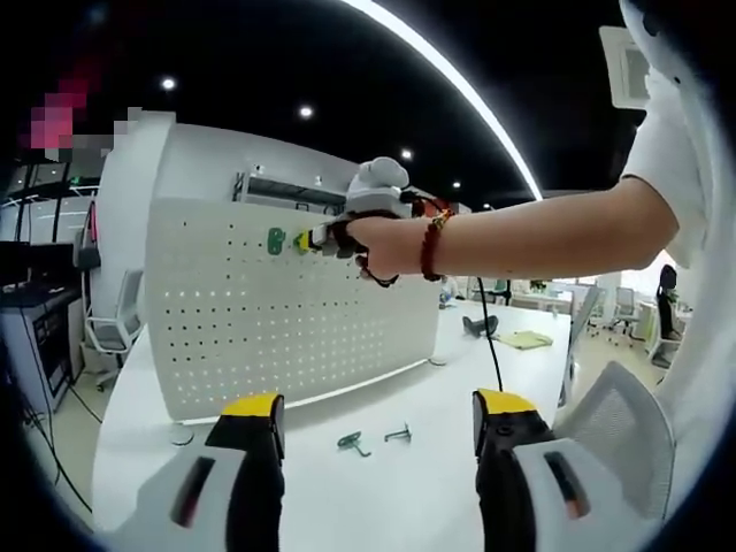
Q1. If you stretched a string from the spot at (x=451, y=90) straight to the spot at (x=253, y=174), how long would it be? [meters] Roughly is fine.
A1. 2.30 meters

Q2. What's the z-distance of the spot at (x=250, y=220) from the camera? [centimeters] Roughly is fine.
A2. 34 centimeters

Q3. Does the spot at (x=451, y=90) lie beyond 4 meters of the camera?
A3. no

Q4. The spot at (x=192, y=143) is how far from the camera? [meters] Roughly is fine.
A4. 1.82 meters

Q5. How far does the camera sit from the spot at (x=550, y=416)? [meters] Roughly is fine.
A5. 0.35 meters

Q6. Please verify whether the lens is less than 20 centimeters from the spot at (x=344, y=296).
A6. no

